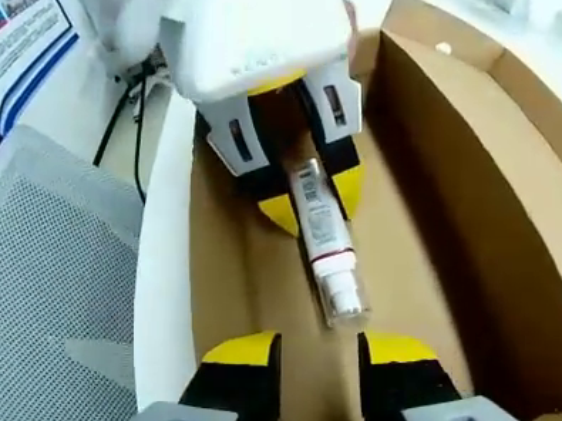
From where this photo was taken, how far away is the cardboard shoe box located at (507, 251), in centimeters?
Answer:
The cardboard shoe box located at (507, 251) is at a depth of 13.1cm.
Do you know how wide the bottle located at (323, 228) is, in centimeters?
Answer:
The bottle located at (323, 228) is approximately 2.7cm in width.
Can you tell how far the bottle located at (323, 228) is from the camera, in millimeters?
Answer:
The bottle located at (323, 228) has a depth from the camera of 190mm.
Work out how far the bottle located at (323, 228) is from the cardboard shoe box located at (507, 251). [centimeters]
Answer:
The distance separating the bottle located at (323, 228) and the cardboard shoe box located at (507, 251) is roughly 11.1cm.
